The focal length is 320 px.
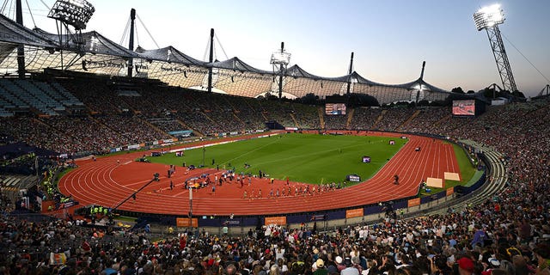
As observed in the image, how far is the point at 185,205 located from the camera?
1041 inches

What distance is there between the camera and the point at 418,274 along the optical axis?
491 cm

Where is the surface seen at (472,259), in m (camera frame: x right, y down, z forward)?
(3.46, 2.14, 5.63)

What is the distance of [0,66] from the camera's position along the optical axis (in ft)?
184

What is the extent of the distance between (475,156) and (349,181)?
69.9 feet

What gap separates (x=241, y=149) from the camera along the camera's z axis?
184 ft

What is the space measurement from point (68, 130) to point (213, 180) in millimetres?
32421

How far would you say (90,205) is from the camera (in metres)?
24.1

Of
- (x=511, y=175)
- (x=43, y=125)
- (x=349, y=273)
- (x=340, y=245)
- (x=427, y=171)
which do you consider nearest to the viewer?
(x=349, y=273)

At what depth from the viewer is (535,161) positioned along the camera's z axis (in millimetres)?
30125

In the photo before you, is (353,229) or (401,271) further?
(353,229)

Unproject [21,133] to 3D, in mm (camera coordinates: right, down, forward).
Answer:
(-34907, -533, 44219)

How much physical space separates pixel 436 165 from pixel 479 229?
106 feet

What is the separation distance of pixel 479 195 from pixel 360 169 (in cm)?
1405

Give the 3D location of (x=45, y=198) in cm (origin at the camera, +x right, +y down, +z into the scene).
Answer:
(-1840, 492, 2566)

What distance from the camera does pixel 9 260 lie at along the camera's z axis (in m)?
8.58

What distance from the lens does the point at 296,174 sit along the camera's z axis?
36.8 m

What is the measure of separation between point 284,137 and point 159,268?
224 ft

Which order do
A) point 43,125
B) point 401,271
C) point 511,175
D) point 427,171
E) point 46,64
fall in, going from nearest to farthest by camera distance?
point 401,271, point 511,175, point 427,171, point 43,125, point 46,64

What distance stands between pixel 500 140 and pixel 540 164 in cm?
2487

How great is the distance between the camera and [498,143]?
48.4 m

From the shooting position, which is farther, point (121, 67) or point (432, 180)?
point (121, 67)

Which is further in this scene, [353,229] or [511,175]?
[511,175]
